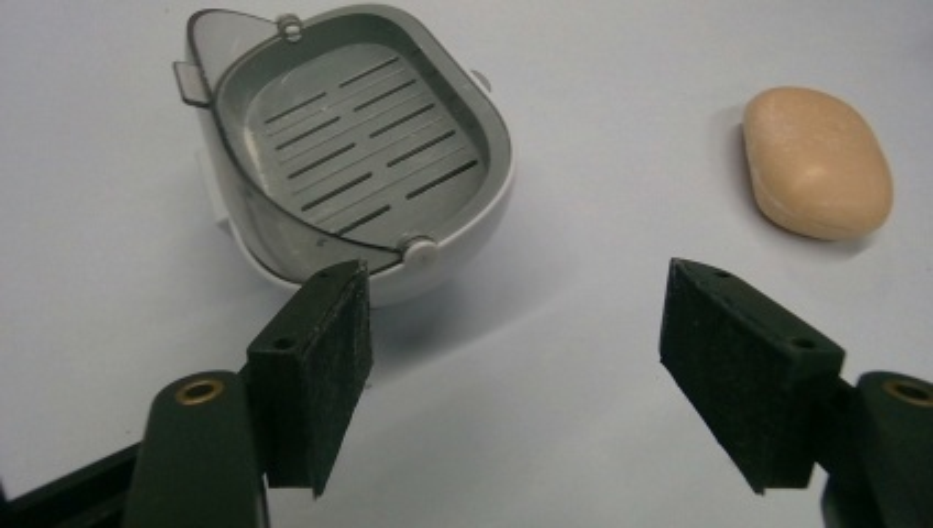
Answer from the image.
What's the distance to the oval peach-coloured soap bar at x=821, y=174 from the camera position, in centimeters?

19.4 centimeters

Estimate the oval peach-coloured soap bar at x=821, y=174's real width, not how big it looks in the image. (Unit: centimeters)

5.4 centimeters

